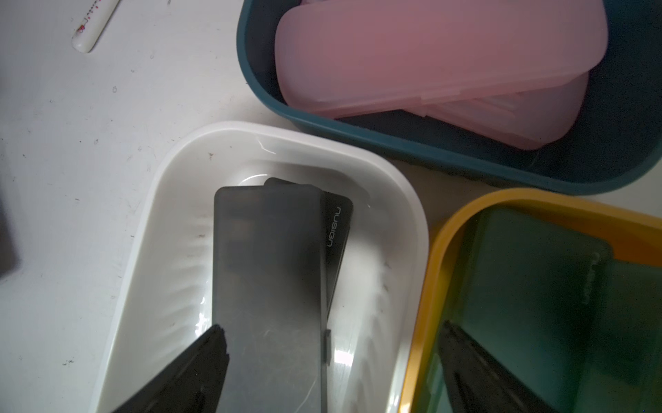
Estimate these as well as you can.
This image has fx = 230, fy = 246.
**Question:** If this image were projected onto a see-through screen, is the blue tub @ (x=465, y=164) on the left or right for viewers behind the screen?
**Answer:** left

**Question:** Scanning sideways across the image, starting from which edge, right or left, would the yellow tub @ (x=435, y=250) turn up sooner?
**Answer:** right

